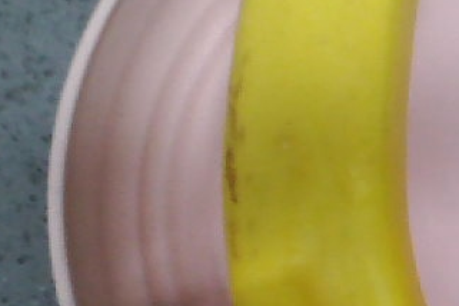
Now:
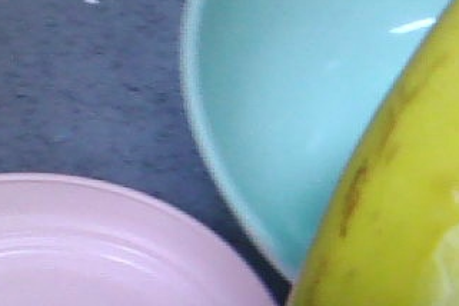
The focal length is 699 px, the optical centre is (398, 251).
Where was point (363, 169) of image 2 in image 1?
moved
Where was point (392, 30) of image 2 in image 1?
out of view
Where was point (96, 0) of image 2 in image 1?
out of view
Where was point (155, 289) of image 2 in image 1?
out of view
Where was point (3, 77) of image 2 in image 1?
out of view
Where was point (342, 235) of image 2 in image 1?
moved
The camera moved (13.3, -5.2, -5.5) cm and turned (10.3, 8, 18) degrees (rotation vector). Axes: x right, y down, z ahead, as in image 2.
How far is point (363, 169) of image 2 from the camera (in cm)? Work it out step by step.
In image 1: it moved, so can't triangulate
Estimated depth ≈ 9.9 cm
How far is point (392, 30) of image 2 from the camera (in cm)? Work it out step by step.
In image 1: out of view, so can't triangulate
Estimated depth ≈ 31.5 cm
